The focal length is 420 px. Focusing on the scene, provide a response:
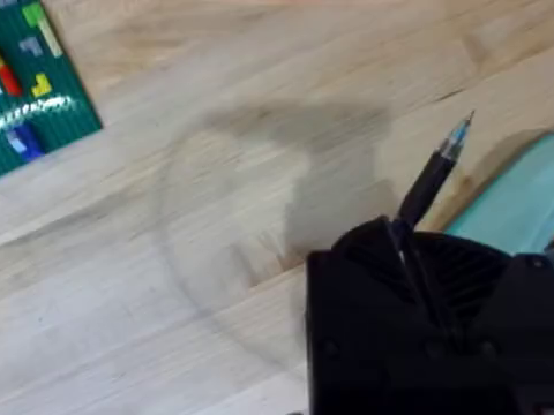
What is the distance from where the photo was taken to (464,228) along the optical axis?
1.240 feet

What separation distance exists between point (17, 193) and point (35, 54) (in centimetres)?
13.1

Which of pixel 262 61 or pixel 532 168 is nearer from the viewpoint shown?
pixel 532 168

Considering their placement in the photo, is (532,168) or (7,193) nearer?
(532,168)

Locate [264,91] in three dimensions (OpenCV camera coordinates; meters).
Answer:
(-0.011, -0.111, 0.406)

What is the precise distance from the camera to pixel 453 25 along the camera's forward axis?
0.398 metres

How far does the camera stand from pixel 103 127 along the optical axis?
1.351 ft

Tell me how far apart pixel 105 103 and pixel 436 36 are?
324mm

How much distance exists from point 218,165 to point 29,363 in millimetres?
268

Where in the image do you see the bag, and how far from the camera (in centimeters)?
(546, 196), 32.5 centimeters

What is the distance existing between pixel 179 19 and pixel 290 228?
225mm

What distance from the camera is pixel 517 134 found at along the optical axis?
0.404 metres

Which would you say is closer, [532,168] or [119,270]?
[532,168]

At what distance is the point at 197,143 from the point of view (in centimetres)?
41.0

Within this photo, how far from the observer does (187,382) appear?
0.422 metres

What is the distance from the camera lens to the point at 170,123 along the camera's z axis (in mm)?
410

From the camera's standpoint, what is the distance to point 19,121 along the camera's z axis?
1.349 ft

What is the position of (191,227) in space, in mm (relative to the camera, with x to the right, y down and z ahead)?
(-83, 20, 415)
